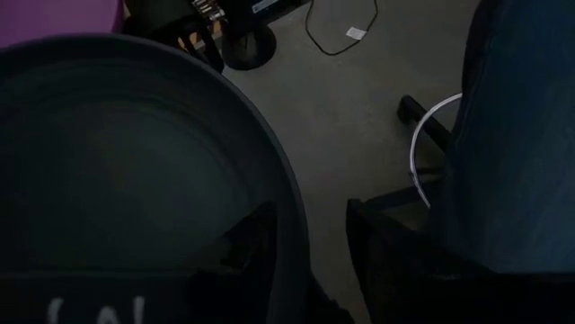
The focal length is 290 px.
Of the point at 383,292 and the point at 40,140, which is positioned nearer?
the point at 383,292

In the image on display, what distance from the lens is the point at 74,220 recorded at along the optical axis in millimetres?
136

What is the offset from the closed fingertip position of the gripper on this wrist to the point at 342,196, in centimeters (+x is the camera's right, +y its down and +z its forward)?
(16.4, 8.5, 84.7)

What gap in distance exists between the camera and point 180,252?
13.5 cm

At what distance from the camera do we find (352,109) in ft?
3.53

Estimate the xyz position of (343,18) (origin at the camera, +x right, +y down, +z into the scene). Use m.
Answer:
(0.233, -0.630, 1.248)

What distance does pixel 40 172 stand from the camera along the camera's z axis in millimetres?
136

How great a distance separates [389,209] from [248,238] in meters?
0.95

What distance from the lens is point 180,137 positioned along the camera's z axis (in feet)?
0.46

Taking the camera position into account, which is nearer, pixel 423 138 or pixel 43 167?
pixel 43 167

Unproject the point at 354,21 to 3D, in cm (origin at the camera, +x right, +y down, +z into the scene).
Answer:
(27.5, -61.0, 123.0)

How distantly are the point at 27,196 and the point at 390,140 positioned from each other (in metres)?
1.00

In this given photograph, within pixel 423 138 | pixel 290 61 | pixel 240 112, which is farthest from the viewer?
pixel 290 61

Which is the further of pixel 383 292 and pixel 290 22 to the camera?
pixel 290 22

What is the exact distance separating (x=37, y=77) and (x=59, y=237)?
0.07 m

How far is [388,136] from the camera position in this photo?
3.327 ft

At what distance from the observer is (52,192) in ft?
0.45

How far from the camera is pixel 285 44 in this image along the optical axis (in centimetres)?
123.8

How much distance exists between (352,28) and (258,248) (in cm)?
132.0

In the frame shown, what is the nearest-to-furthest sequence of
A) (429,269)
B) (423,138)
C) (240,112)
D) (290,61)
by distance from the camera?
(429,269) < (240,112) < (423,138) < (290,61)

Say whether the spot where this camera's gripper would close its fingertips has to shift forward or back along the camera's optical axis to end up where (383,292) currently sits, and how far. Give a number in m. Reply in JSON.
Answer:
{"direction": "back", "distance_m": 0.033}

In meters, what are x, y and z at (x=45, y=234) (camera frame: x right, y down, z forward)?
(-0.114, 0.033, 0.135)

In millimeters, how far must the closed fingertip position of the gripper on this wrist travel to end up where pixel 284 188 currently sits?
23

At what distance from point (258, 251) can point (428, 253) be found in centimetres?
3.9

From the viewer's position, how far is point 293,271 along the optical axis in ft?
0.39

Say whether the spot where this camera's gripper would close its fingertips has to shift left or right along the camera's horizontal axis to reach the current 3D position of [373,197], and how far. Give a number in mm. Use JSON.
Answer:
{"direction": "right", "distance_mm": 259}

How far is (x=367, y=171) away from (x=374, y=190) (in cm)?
6.9
